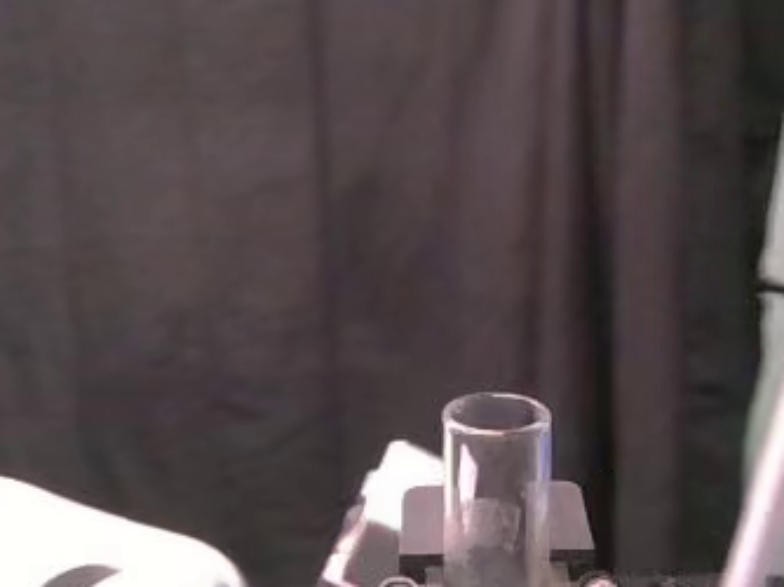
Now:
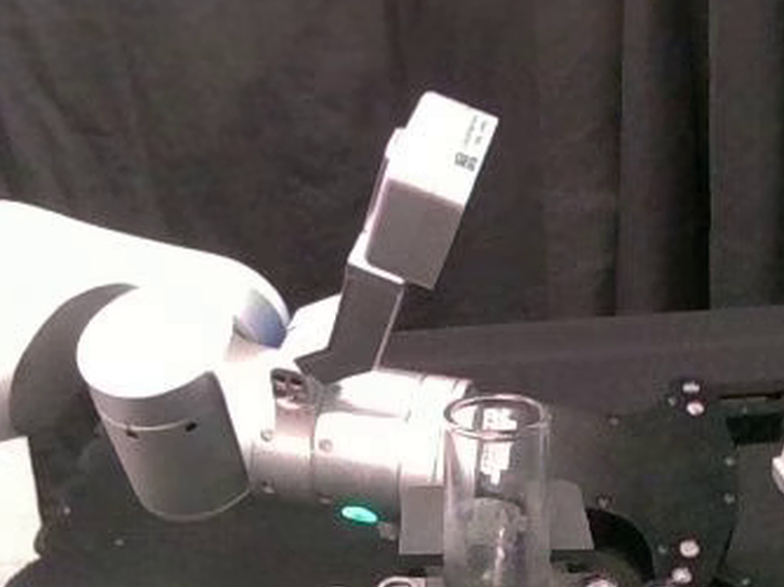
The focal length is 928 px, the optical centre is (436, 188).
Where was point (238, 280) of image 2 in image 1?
[204, 566]
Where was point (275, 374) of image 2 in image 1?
out of view
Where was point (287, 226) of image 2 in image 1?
[208, 460]
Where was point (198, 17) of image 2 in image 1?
[143, 253]
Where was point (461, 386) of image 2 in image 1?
out of view
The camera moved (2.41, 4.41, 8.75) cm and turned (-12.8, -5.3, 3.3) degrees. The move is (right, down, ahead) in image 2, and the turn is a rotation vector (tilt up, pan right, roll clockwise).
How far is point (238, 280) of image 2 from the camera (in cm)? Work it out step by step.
Same point in image 1: (204, 566)
Lens distortion: small
Corrected for the turn = (204, 566) rotated by (12.8, 5.3, -3.3) degrees = (320, 346)
Shift in x = 320 - 238 = 82 px
Pixels from centre = 320 - 436 = -116 px
Depth = (focal length × move right - pixels from centre × move ahead) / shift = (928 × 2.41 - (-116) × 8.75) / 82 = (2236.48 - (-1015)) / 82 = 3251.48 / 82 = 39.7 cm
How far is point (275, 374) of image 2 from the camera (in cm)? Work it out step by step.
Same point in image 1: out of view, so can't triangulate
Estimated depth ≈ 32.5 cm
